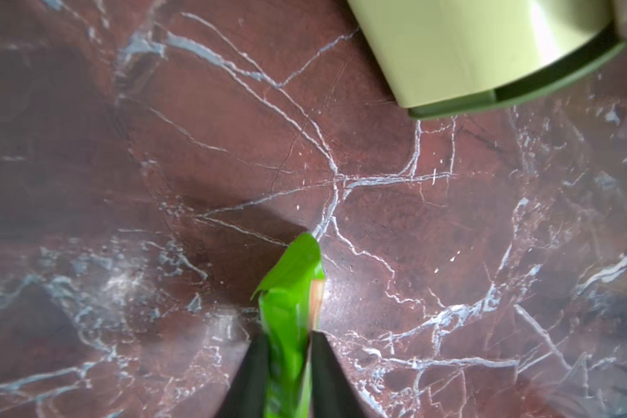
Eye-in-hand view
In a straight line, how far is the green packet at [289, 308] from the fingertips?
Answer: It measures 2.2 centimeters.
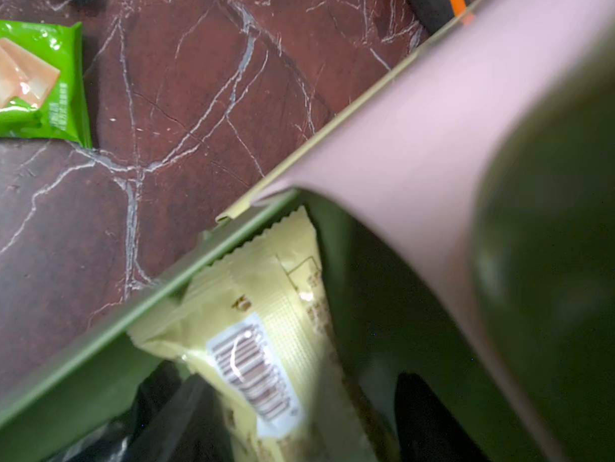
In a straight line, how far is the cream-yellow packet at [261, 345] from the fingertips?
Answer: It measures 2.4 centimeters.
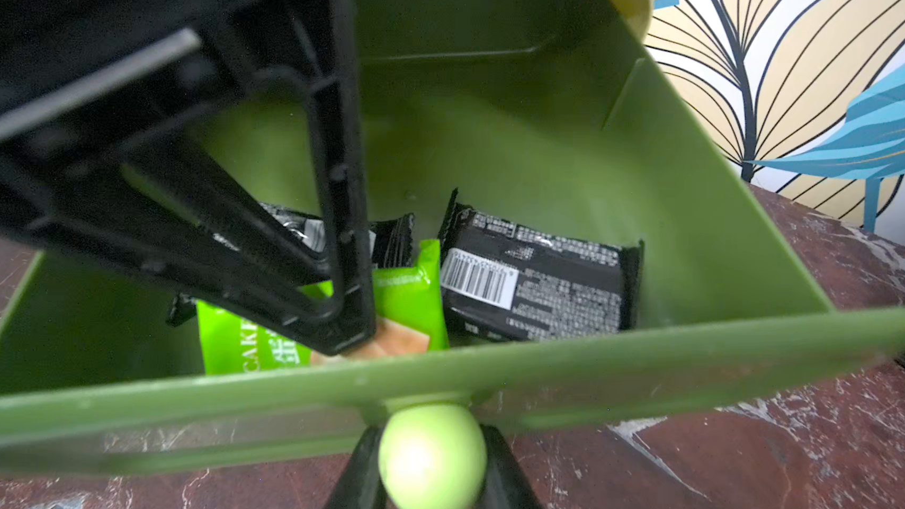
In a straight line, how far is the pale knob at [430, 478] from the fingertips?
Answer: It measures 3.2 centimeters.
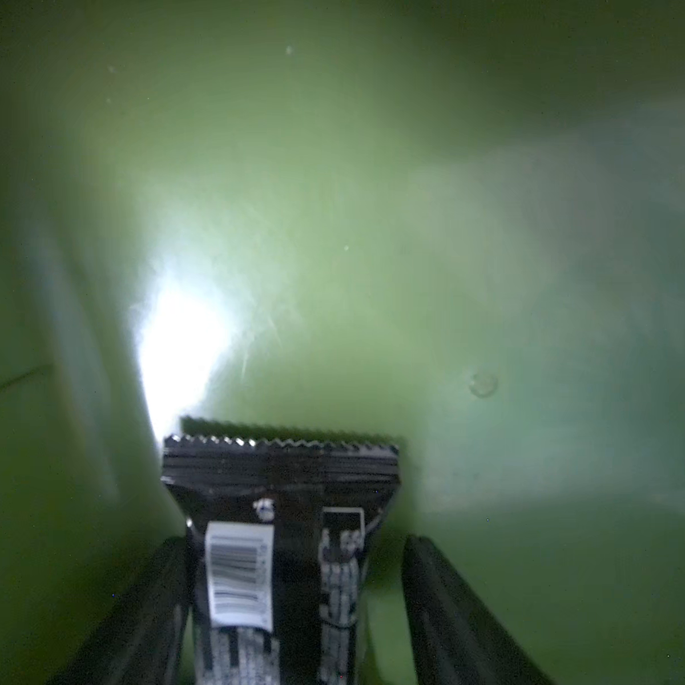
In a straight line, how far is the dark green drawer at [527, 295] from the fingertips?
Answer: It measures 7.8 centimeters.
